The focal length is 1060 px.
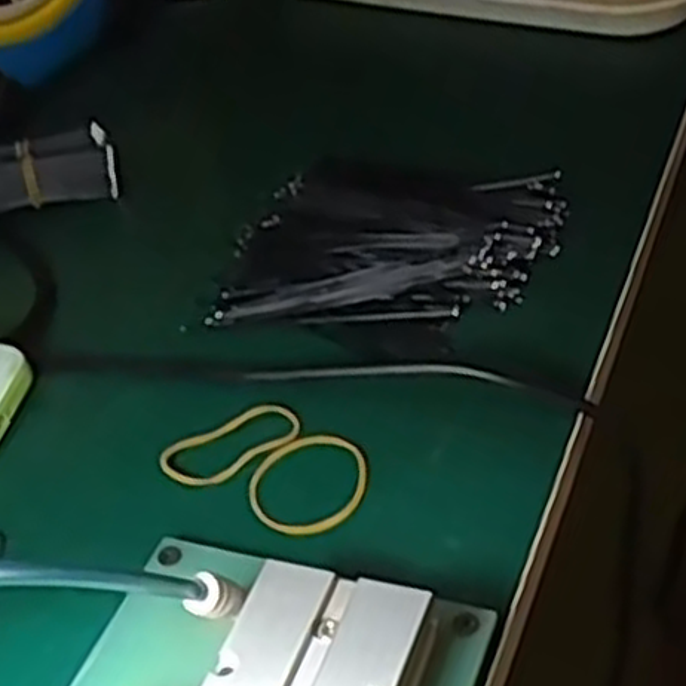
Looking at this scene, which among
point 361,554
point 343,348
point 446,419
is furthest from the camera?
point 343,348

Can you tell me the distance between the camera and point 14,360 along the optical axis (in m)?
0.436

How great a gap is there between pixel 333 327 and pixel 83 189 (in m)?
0.181

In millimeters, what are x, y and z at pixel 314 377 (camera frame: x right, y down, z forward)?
(-11, 14, 413)

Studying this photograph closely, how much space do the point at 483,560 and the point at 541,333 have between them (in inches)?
4.68

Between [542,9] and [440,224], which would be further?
[542,9]

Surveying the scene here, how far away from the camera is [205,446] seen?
0.405 meters

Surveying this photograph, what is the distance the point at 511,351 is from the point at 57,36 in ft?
1.200

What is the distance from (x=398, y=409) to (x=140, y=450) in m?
0.102

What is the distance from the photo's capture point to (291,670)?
29.3 cm

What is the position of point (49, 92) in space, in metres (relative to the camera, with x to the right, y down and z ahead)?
(-0.168, -0.143, 0.637)

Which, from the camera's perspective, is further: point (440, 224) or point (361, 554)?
point (440, 224)

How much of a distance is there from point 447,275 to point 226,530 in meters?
0.143

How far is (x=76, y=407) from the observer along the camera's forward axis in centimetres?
43.8

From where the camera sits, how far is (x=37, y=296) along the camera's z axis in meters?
0.492

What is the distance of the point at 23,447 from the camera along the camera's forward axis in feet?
1.396

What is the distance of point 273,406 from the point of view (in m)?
0.411

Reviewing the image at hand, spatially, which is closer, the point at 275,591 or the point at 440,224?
the point at 275,591

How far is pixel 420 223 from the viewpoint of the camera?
0.463 m

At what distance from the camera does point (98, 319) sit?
0.478 m

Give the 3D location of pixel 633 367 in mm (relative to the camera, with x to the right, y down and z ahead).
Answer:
(352, 29, 1267)

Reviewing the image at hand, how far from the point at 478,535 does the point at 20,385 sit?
0.656 feet

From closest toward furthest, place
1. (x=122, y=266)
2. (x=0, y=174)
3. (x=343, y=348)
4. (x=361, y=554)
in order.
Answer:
(x=361, y=554)
(x=343, y=348)
(x=122, y=266)
(x=0, y=174)
